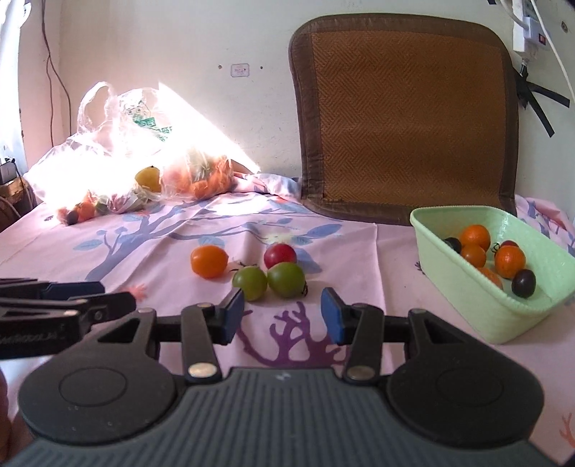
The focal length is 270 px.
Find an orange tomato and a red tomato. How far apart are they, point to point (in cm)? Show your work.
Orange tomato: pixel (208, 260), depth ≈ 22.9 cm
Red tomato: pixel (280, 254), depth ≈ 23.5 cm
Gap in the image plane ≈ 6.3 cm
Depth gap = 23.5 - 22.9 = 0.6 cm
Total distance = √(gap in the image plane² + depth gap²) = √(6.3² + 0.6²) = 6.3 cm
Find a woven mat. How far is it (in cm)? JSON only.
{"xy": [403, 119], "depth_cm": 35.5}
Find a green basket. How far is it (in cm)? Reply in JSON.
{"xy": [467, 298], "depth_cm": 16.7}
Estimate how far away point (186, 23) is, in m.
0.36
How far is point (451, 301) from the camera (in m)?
0.19
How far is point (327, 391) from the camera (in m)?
0.05
